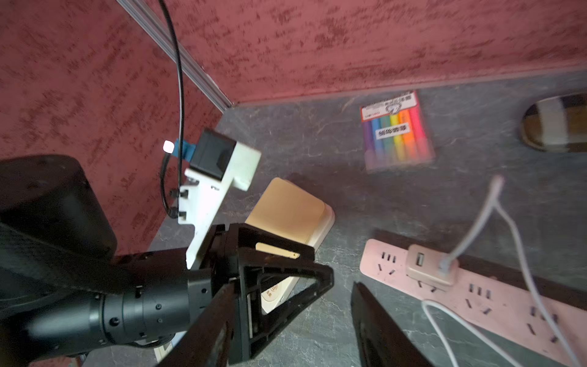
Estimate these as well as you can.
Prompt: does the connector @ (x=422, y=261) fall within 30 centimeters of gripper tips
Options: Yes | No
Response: Yes

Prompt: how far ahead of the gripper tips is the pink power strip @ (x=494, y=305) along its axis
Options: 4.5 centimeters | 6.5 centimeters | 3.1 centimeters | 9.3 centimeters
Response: 6.5 centimeters

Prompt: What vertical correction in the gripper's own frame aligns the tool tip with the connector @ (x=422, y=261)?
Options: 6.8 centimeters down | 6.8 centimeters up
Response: 6.8 centimeters down

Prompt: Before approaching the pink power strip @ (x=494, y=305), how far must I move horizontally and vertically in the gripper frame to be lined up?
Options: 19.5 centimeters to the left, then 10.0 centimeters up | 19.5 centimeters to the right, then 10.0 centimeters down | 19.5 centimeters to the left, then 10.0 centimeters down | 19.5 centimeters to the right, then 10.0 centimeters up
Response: 19.5 centimeters to the right, then 10.0 centimeters down

